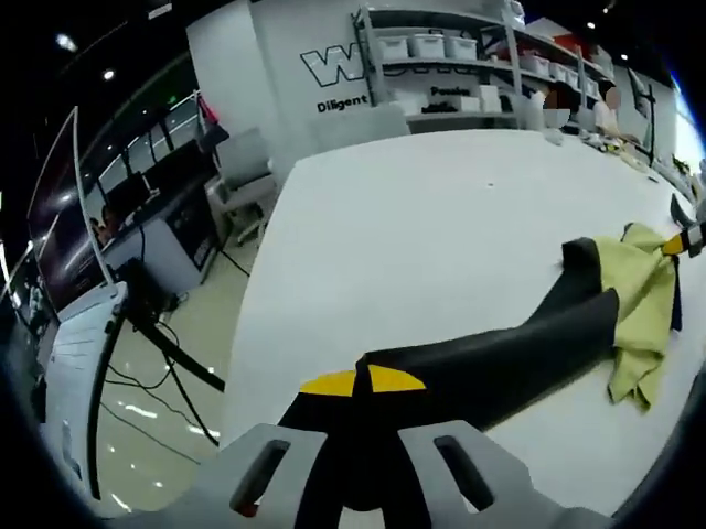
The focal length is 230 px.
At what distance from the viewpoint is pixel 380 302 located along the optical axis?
26.0 cm

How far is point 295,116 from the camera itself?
2045 millimetres

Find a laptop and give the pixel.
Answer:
[66, 243]

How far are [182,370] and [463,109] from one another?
321.0 cm

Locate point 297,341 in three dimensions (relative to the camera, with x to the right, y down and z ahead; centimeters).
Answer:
(-6.7, 8.5, 24.2)

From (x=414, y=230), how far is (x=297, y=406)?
0.313 meters

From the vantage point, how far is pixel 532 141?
2.234 feet

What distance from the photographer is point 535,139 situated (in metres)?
0.705

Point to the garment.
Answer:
(645,303)

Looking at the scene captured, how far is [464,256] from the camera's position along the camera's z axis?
285mm

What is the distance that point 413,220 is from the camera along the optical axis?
0.369 m

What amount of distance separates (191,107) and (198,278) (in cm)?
237.9

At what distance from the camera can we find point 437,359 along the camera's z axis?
119mm

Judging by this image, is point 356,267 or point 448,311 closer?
point 448,311

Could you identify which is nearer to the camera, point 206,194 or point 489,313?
point 489,313

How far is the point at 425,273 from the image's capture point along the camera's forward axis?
0.277 meters

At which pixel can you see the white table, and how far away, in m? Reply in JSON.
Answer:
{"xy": [441, 243], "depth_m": 0.314}

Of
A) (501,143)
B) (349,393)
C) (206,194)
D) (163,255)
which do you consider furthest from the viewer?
(206,194)

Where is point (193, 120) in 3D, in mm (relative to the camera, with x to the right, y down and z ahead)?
(-2179, -1901, 2076)

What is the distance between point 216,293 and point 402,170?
168.8 cm
